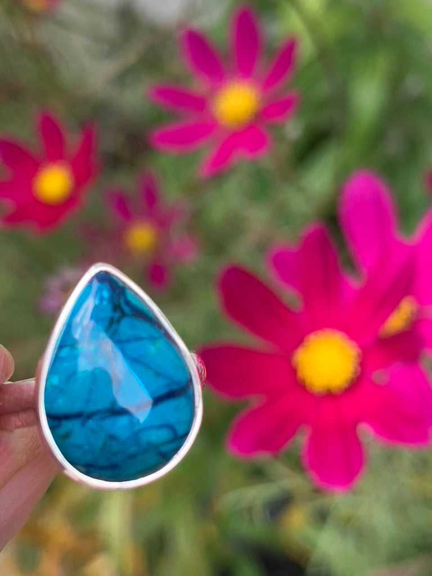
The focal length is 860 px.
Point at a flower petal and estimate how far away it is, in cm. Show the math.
Location: (314, 276)
Endpoints: (304, 233), (329, 325)
Span in pixels = √((329 - 304)² + (325 - 233)²) = 95 px
Physical span ≈ 2.6 cm
Depth = focal length · physical span / span in pixels = 860 · 2.6 / 95 = 23.5 cm
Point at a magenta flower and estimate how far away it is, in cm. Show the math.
Location: (226, 97)
Endpoints: (187, 151), (288, 39)
Span in pixels = √((288 - 187)² + (151 - 39)²) = 151 px
Physical span ≈ 5.6 cm
Depth = focal length · physical span / span in pixels = 860 · 5.6 / 151 = 31.9 cm
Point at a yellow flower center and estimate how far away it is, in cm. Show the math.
Location: (327, 361)
Endpoints: (296, 373), (360, 350)
Span in pixels = √((360 - 296)² + (373 - 350)²) = 68 px
Physical span ≈ 1.8 cm
Depth = focal length · physical span / span in pixels = 860 · 1.8 / 68 = 22.8 cm
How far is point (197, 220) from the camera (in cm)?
41.3
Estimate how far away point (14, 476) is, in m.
0.208
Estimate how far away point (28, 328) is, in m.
0.415
